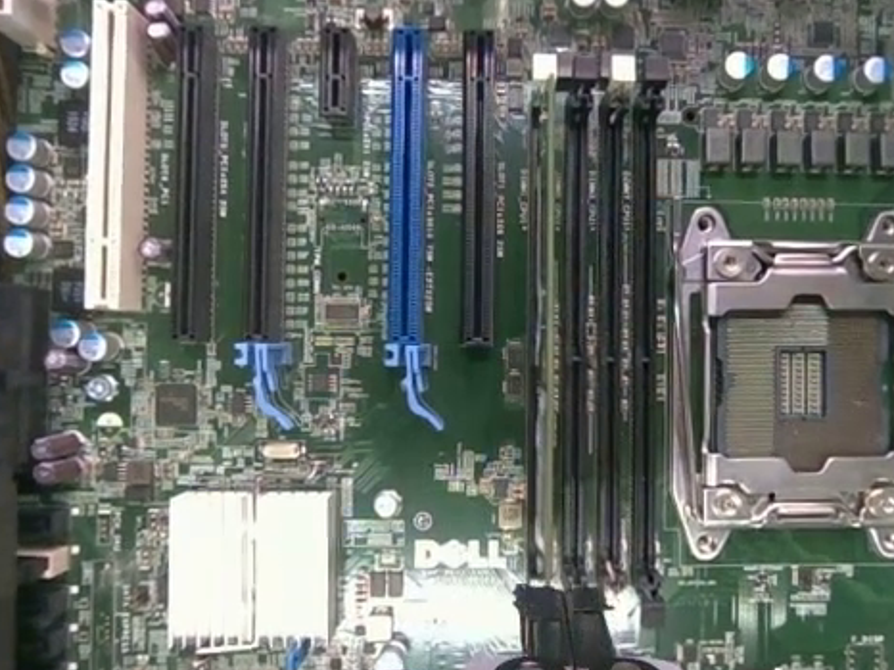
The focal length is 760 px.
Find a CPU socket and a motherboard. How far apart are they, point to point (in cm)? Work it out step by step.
CPU socket: at (802, 365), depth ≈ 22.3 cm
Motherboard: at (607, 231), depth ≈ 22.4 cm
Offset across the image ≈ 7.0 cm
Depth offset = 22.4 - 22.3 = 0.1 cm
Total distance = √(offset across the image² + depth offset²) = √(7.0² + 0.1²) = 7.0 cm
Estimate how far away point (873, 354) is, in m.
0.22
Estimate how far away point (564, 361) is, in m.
0.22
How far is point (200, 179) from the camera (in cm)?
22.0
